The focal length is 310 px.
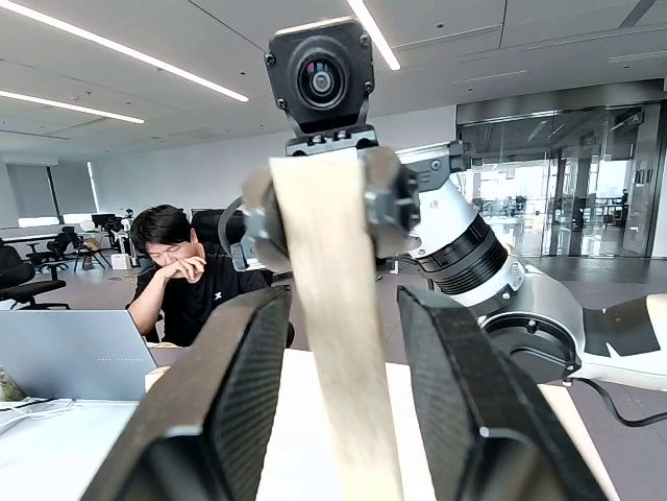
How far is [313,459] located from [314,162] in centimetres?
50.7

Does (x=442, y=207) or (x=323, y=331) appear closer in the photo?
(x=323, y=331)

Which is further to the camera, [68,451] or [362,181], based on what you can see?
[68,451]

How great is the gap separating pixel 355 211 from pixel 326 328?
38 millimetres

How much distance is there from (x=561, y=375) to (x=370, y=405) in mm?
226

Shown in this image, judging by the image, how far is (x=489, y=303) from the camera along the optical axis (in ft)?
0.874

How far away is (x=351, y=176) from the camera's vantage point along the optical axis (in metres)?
0.090

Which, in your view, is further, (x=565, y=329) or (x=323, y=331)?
(x=565, y=329)

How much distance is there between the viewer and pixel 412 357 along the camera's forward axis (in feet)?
0.272

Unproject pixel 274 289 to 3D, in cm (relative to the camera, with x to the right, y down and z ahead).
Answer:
(-1.9, 0.5, 9.0)

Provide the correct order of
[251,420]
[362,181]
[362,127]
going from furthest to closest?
[362,127] > [362,181] > [251,420]

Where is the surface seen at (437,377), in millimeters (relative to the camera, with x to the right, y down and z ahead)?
(20, 22, 65)

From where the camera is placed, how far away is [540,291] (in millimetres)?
265

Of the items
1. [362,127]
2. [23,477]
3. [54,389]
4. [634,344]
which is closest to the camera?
[362,127]

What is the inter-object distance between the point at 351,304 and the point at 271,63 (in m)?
0.155

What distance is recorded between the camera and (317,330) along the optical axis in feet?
0.335

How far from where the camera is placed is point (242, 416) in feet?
0.199

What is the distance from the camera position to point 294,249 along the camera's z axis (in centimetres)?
9.3

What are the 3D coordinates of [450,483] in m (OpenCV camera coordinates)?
(0.021, 0.040, 0.060)

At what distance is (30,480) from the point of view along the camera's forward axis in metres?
0.460

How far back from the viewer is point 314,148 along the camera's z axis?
0.189 metres

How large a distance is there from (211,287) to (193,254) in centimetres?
21.3
